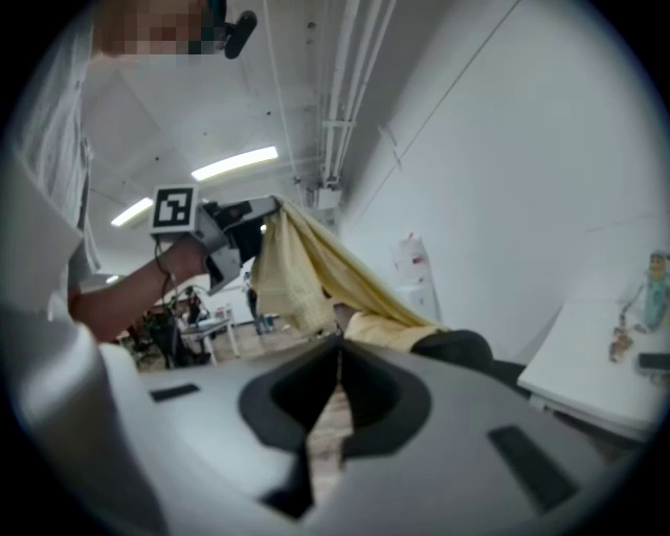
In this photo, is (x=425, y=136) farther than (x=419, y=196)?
No

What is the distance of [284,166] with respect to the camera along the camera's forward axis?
109.87 inches

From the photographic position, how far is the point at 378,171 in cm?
188.1

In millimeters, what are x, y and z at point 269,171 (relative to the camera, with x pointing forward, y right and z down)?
(2749, -1401, -1900)

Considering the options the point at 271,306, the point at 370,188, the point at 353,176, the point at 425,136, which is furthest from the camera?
the point at 353,176

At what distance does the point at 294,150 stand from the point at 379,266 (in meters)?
2.672

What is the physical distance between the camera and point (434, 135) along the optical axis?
0.887m

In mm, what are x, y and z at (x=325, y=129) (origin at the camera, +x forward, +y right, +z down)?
(1820, -201, -1929)

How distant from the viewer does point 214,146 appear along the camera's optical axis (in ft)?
5.989

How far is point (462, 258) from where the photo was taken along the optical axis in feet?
3.298

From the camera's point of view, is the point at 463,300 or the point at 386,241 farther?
the point at 386,241

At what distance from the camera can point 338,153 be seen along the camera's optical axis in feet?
6.285

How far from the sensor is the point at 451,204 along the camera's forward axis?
38.58 inches

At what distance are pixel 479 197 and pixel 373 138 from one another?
165.1 centimetres

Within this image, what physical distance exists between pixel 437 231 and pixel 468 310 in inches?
27.29

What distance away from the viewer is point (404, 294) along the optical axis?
1.431 m

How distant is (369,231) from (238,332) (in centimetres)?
454.1
